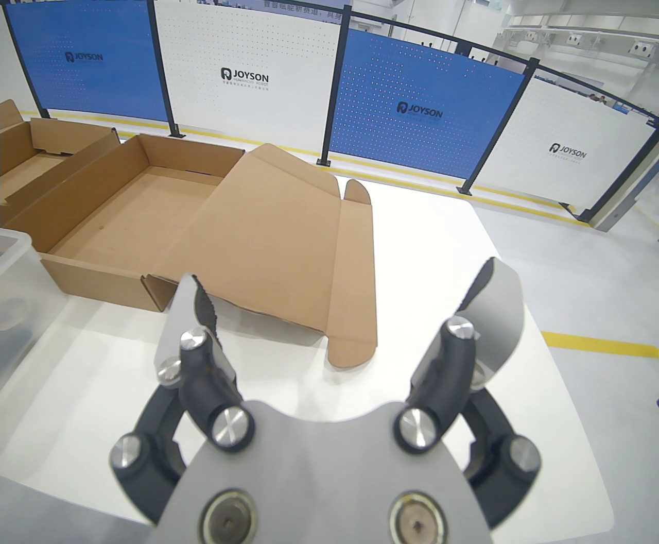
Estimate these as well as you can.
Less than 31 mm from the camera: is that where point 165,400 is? no
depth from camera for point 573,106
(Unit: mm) 1861 mm
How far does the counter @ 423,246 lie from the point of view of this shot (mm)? 458 mm
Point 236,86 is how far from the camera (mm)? 2065 mm
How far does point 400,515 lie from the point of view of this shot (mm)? 45 mm
